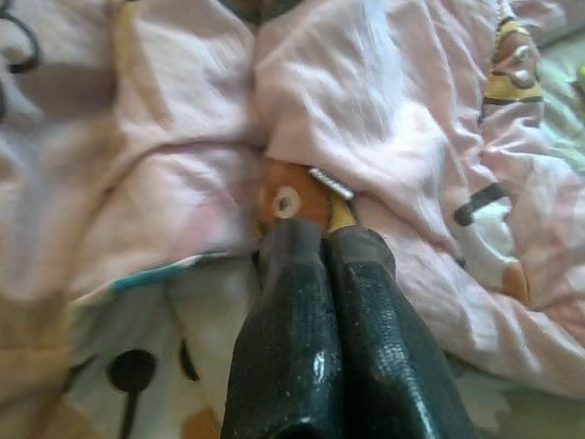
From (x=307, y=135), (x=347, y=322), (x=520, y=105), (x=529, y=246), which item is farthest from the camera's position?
(x=520, y=105)

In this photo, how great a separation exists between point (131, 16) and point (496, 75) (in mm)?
231

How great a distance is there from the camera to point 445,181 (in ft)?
0.69

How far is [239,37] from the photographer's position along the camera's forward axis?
184 mm

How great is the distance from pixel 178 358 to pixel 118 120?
0.10 metres

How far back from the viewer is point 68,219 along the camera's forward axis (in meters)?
0.19

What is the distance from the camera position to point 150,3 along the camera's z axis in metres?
0.18

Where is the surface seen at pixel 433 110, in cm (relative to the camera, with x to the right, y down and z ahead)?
(8.6, -6.7, 24.1)

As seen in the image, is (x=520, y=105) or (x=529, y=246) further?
(x=520, y=105)

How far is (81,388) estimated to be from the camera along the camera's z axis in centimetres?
14.6

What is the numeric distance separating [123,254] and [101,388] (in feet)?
0.20

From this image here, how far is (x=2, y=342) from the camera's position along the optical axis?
0.18 metres

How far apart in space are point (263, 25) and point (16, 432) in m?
0.25

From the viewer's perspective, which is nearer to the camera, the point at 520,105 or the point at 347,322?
the point at 347,322

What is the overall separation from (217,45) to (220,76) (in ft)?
0.06

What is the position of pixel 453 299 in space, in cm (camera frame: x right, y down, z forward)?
(7.5, 3.7, 18.3)

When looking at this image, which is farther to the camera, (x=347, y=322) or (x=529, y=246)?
(x=529, y=246)

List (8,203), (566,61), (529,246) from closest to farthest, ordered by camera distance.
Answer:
(8,203) → (529,246) → (566,61)

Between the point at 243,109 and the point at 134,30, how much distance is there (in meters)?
0.06

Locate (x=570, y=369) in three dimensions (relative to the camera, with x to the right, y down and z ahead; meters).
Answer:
(0.134, 0.072, 0.189)

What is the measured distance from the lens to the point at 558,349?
0.19 meters

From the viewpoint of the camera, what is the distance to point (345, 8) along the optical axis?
18.6 cm

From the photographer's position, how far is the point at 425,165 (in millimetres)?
193
